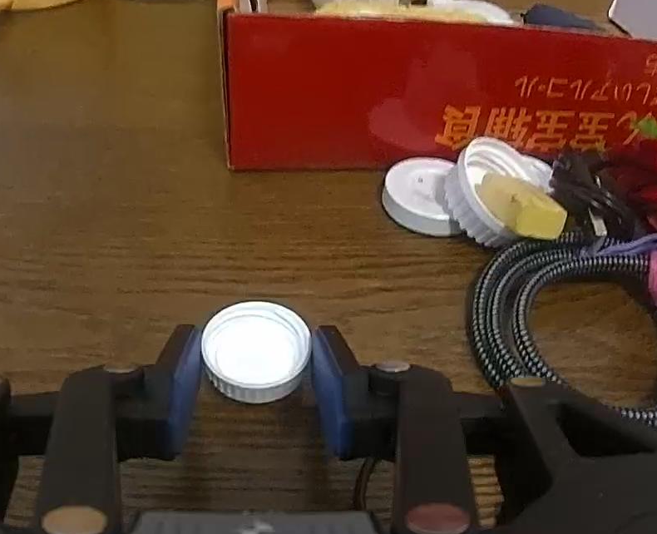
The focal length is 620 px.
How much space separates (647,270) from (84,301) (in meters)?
0.197

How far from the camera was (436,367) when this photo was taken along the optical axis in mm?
188

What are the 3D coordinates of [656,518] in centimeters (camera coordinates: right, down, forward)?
(3.8, 3.0, 6.0)

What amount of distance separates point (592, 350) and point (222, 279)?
0.420 feet

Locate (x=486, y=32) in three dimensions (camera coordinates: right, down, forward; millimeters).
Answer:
(62, -87, 219)

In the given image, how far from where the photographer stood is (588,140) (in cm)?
26.2

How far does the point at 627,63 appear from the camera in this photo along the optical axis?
9.24 inches

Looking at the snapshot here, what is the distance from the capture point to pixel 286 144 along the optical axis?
0.814ft

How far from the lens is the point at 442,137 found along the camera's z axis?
0.253 m

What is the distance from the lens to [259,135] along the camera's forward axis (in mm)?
244

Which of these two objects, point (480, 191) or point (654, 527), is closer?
point (654, 527)

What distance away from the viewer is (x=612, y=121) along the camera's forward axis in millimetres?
256

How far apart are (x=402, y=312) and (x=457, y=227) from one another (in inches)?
1.86

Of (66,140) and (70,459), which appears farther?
(66,140)

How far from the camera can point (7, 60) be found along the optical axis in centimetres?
33.5

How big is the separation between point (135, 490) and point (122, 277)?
82mm

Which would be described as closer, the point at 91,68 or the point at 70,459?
the point at 70,459
